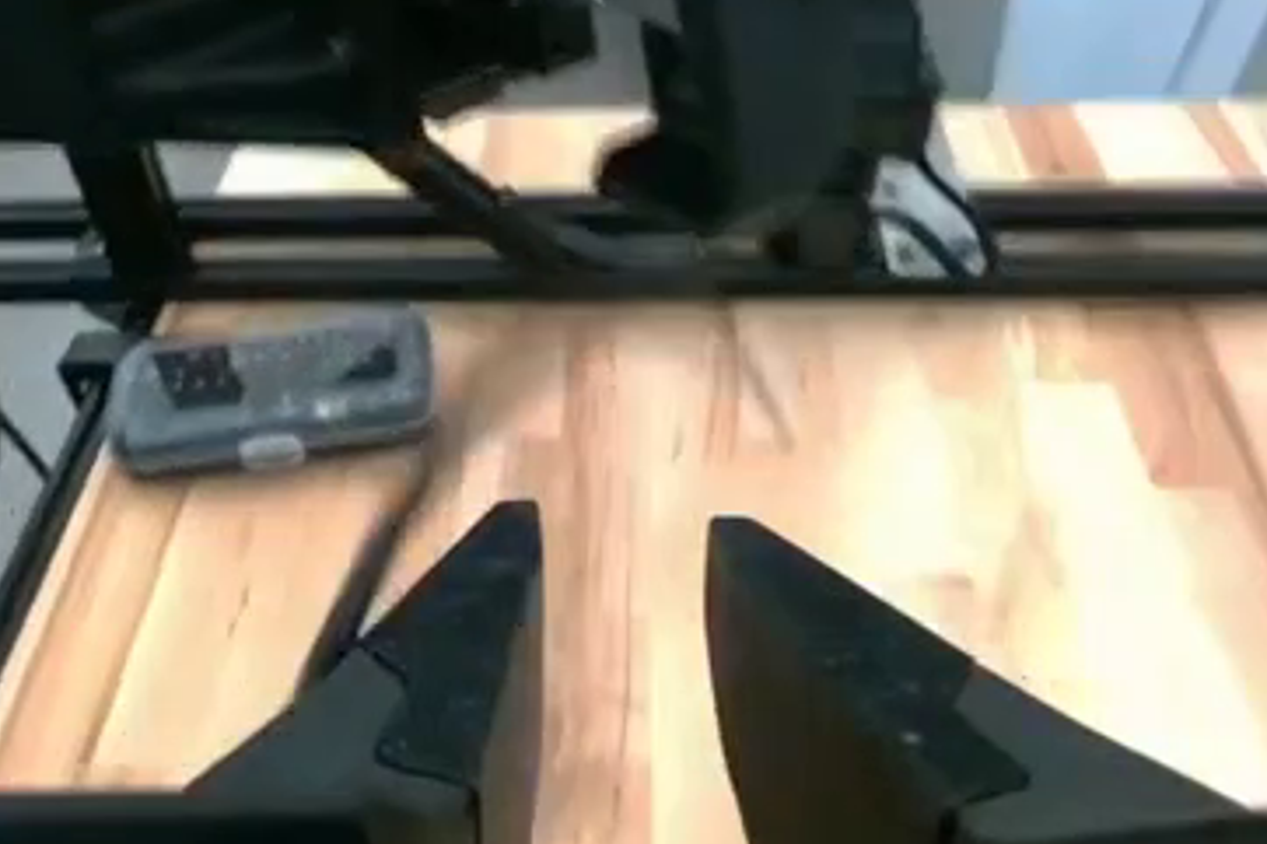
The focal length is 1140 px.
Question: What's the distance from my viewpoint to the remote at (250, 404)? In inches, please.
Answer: 20.9 in

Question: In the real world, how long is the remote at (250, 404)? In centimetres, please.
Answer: 15.2 cm

